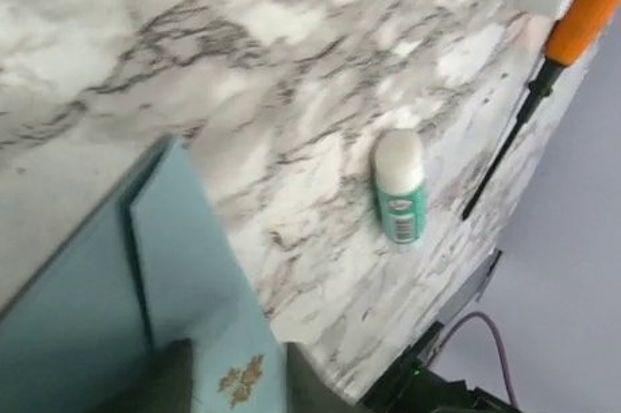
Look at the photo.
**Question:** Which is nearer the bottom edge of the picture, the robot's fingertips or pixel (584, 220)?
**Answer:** The robot's fingertips

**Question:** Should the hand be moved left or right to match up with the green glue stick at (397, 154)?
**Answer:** Right

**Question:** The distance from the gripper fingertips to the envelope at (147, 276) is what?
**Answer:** 38 millimetres

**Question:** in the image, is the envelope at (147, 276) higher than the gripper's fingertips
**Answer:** Yes

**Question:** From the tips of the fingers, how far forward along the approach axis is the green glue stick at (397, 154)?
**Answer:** 78 millimetres

